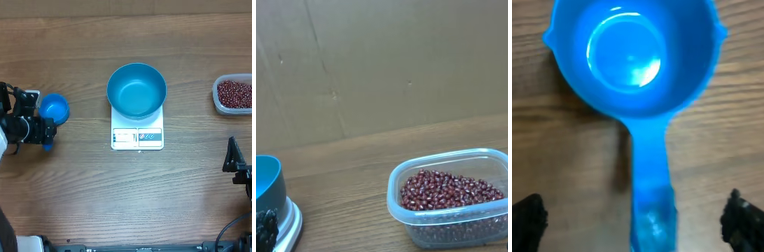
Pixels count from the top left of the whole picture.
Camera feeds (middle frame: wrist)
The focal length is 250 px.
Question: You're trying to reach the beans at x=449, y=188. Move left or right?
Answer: Right.

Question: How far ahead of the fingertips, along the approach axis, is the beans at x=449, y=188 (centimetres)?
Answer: Roughly 17.8 cm.

